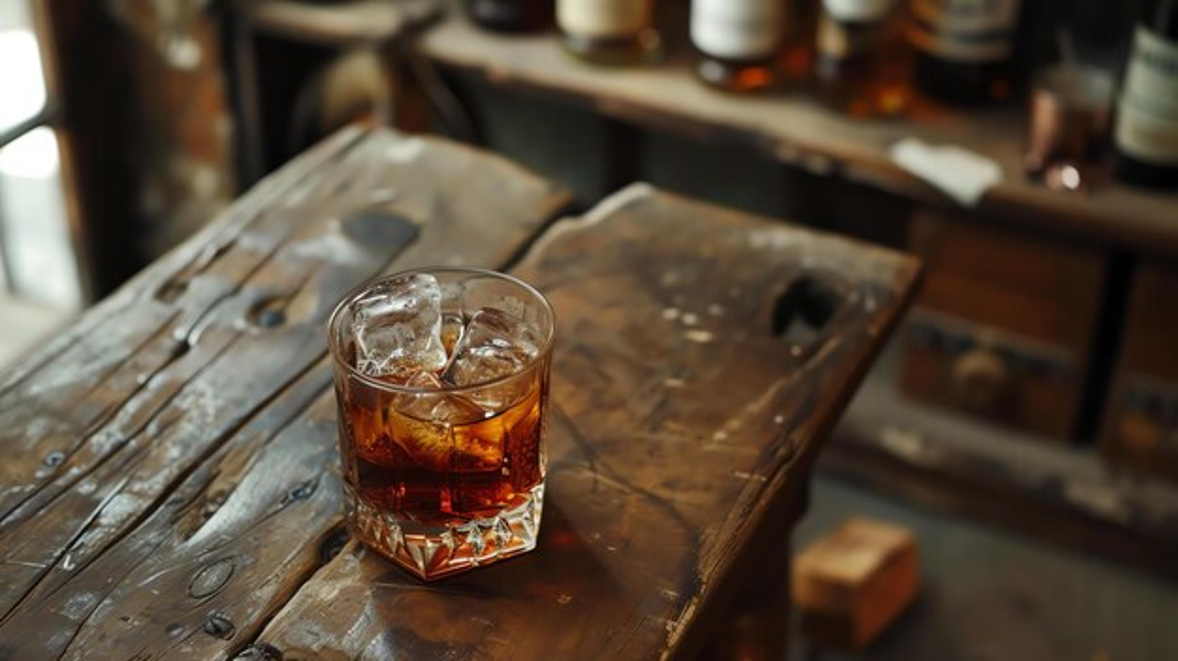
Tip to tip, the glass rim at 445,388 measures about 91 mm.
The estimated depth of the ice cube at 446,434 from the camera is 905 mm.
